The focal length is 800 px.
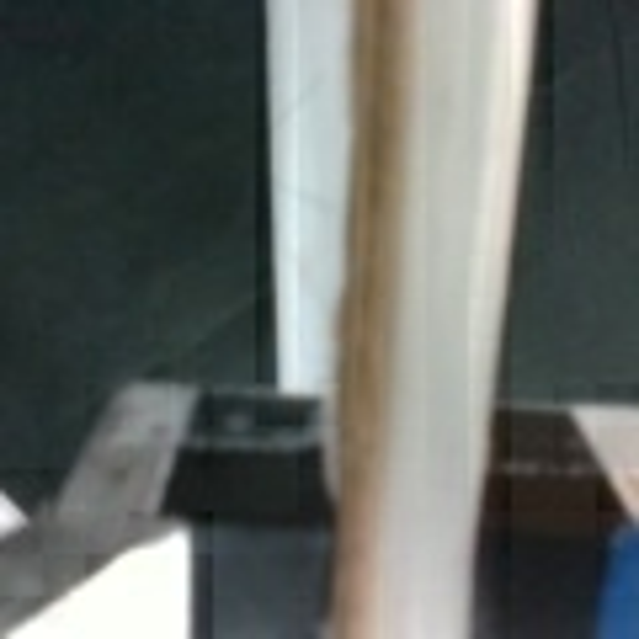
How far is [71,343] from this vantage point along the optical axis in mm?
536

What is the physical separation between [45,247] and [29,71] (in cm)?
10.4

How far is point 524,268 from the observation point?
1.613 feet

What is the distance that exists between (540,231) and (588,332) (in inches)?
2.93

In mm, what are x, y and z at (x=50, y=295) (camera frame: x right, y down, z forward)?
(-190, -32, 524)

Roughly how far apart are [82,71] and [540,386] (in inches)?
13.28

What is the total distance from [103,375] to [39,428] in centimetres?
6.6

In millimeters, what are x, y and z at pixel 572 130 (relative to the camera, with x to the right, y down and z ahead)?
(128, -121, 460)

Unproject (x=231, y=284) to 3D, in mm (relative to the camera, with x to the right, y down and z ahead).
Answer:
(-72, -38, 505)

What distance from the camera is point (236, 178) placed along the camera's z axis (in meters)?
0.479

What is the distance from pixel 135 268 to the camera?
51.0 cm

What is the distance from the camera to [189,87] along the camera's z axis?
1.524ft

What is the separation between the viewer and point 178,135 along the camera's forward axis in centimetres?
47.5

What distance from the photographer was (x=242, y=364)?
20.75 inches

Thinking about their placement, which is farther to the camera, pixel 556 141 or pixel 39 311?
pixel 39 311

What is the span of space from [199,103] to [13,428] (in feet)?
0.870

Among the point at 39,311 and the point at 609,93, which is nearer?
the point at 609,93

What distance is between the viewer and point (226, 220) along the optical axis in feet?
1.607

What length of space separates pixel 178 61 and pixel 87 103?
6.2 cm

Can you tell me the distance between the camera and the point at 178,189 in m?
0.487
